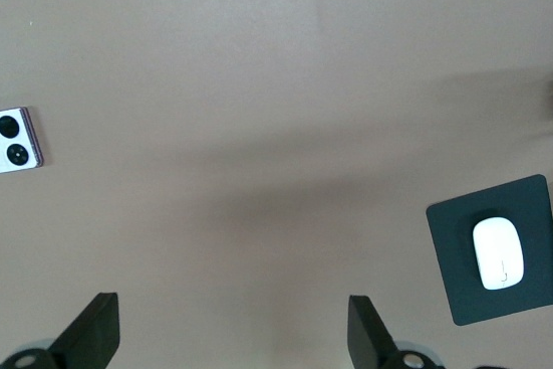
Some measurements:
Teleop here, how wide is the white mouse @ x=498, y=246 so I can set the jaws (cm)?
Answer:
6
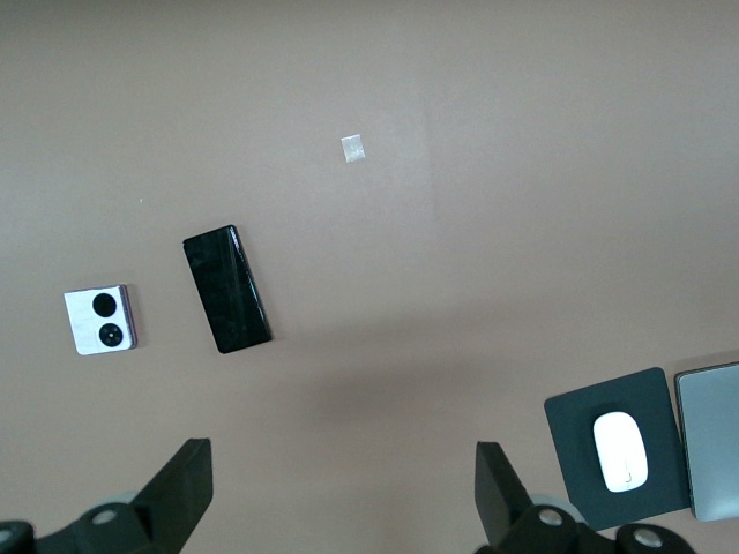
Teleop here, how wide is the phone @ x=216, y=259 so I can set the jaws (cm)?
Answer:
7
